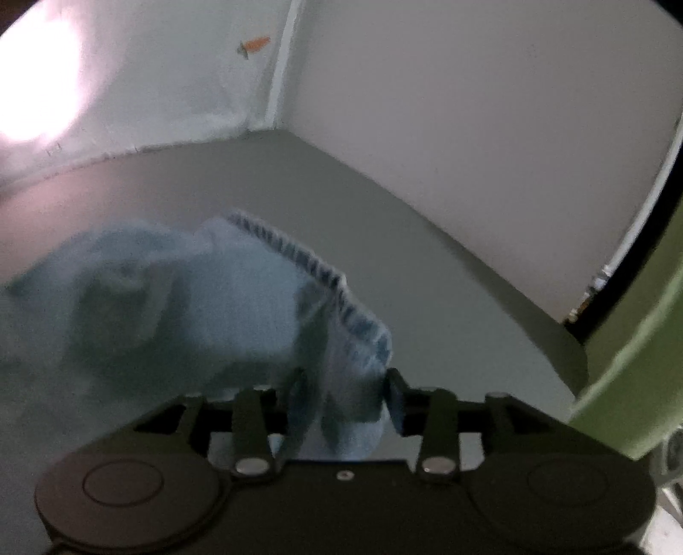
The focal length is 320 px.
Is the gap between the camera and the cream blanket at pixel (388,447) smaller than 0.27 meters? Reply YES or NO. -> I'd need a view that shows the cream blanket, and this one doesn't.
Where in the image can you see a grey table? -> (427,265)
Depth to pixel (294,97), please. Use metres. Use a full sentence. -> Pixel (294,97) has a depth from the camera of 0.54 meters.
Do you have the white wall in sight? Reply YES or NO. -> YES
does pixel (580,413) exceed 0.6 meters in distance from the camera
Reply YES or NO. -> NO
